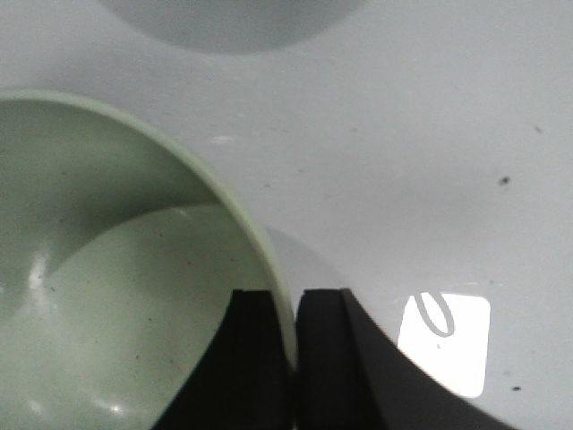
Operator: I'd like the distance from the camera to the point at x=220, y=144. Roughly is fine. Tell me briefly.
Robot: Looking through the camera, the point at x=220, y=144 is about 8 in away.
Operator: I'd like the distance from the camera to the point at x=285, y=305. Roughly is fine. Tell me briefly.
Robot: Looking through the camera, the point at x=285, y=305 is about 4 in away.
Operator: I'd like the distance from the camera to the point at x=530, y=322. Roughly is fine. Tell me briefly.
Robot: Looking through the camera, the point at x=530, y=322 is about 7 in away.
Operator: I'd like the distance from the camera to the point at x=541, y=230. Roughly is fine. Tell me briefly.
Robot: Looking through the camera, the point at x=541, y=230 is about 7 in away.
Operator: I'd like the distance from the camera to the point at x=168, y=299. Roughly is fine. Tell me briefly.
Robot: Looking through the camera, the point at x=168, y=299 is about 6 in away.
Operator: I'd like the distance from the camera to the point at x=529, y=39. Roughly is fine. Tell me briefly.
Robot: Looking through the camera, the point at x=529, y=39 is about 7 in away.
